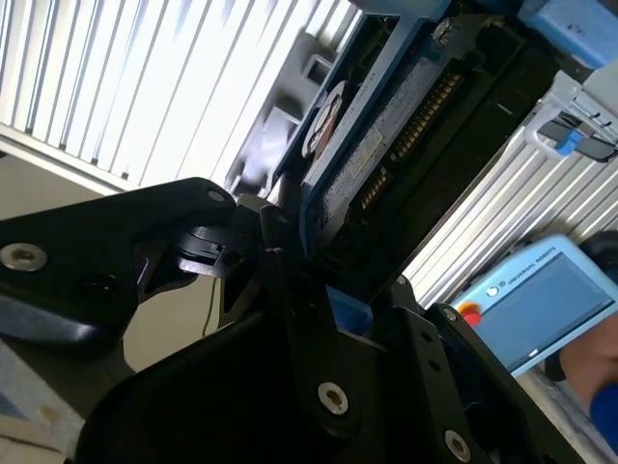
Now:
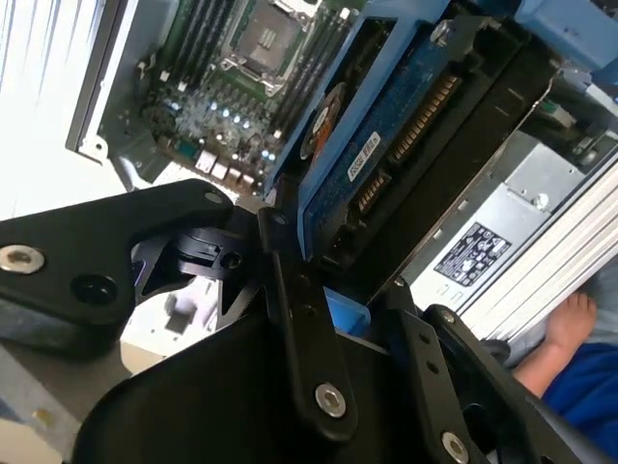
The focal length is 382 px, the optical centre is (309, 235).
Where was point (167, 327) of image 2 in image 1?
hidden
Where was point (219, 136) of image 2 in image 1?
out of view
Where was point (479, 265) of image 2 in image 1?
out of view
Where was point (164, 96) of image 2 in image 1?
out of view
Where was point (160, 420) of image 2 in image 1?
on the gripper
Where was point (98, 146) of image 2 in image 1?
out of view
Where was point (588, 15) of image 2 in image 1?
moved
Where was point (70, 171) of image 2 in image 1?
out of view
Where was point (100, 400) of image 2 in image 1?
on the gripper
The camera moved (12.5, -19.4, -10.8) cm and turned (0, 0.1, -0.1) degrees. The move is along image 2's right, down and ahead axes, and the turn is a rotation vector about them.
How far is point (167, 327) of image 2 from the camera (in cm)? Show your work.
Match in image 1: hidden, so can't triangulate
Estimated depth ≈ 63.8 cm
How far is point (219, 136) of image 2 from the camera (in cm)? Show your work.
Match in image 1: out of view, so can't triangulate
Estimated depth ≈ 44.8 cm
